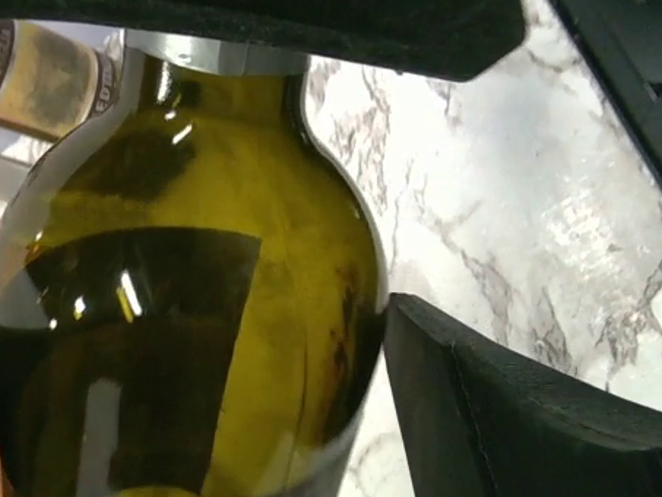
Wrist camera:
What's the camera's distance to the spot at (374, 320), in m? about 0.116 m
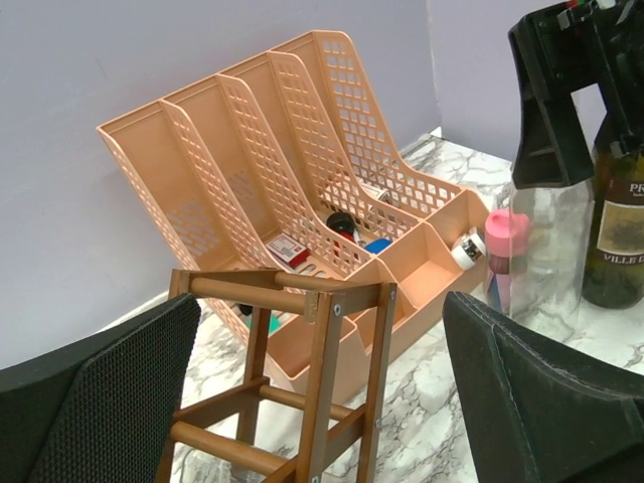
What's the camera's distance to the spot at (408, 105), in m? about 0.835 m
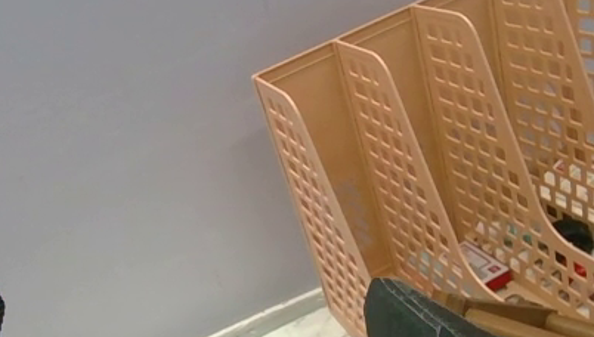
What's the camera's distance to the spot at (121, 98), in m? about 0.565 m
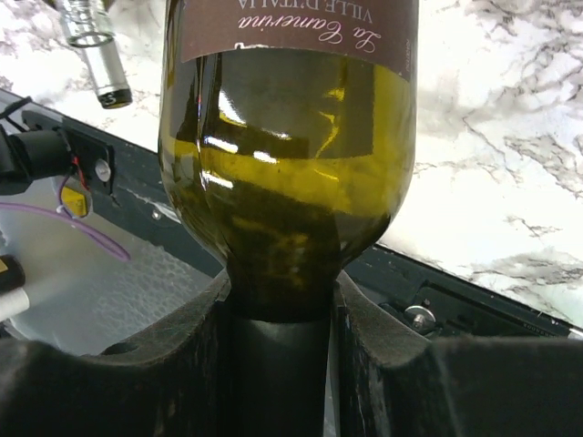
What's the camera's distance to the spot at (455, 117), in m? about 0.283 m
